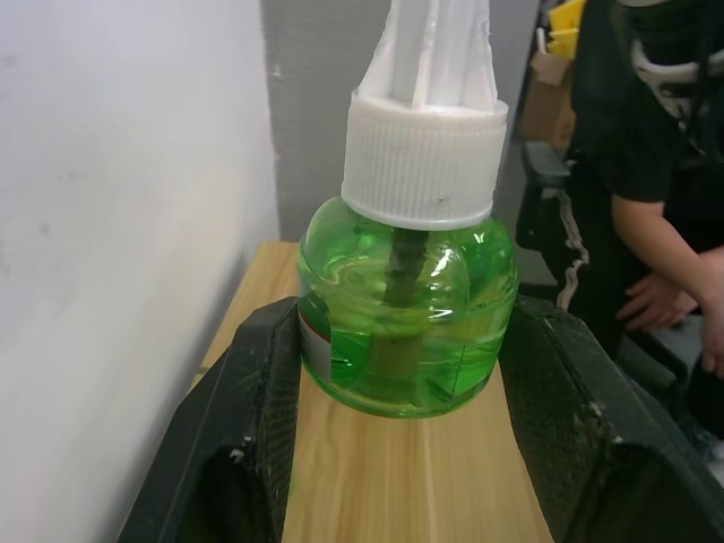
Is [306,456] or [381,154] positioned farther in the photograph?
[306,456]

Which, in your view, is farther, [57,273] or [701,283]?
[701,283]

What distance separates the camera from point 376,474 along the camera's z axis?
319 millimetres

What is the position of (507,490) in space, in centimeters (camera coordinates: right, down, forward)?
(10.5, 15.3, 31.0)

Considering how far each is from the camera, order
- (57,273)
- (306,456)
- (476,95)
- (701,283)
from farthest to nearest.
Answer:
(701,283), (306,456), (57,273), (476,95)

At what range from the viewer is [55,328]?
9.20 inches

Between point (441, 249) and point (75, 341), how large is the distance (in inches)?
9.84

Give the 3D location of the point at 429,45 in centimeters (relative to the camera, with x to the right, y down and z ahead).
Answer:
(1.0, -3.1, 6.0)

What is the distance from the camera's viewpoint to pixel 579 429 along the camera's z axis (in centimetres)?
6.1

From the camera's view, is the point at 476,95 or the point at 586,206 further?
the point at 586,206

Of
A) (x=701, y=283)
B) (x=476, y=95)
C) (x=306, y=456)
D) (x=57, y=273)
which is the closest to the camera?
(x=476, y=95)

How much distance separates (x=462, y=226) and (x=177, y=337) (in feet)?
1.15

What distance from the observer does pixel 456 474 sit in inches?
12.61

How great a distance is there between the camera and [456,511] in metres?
0.30

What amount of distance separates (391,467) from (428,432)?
0.140 feet

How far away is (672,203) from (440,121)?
954 millimetres

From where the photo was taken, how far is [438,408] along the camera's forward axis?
8.3cm

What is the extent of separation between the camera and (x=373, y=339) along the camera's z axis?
0.08 meters

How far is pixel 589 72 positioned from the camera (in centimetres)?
82.4

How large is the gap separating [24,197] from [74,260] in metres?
0.05

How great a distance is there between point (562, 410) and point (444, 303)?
24mm

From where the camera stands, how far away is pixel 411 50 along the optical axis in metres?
0.06

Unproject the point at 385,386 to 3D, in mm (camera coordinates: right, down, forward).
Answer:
(5, 21, 80)
